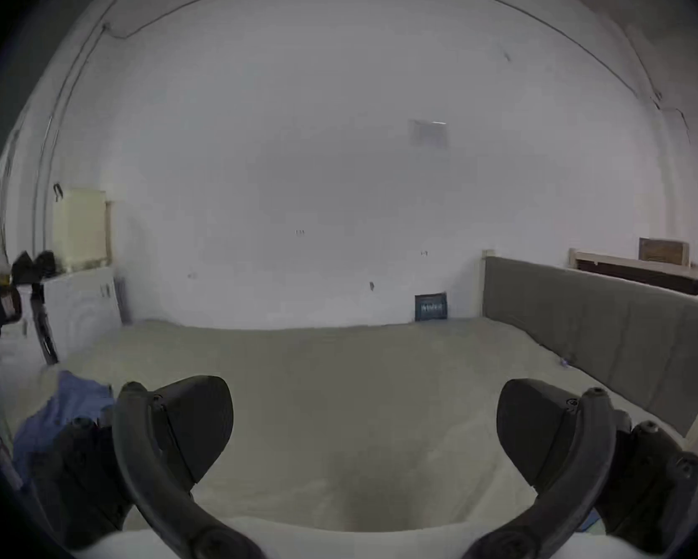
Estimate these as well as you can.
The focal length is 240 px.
depth order the spot at pixel [253, 421] vs the spot at pixel [528, 256] - farther - the spot at pixel [528, 256]
distance camera to the spot at pixel [242, 133] - 99.9 cm
the spot at pixel [412, 163] to the spot at pixel [242, 133] straight line - 89.5 cm
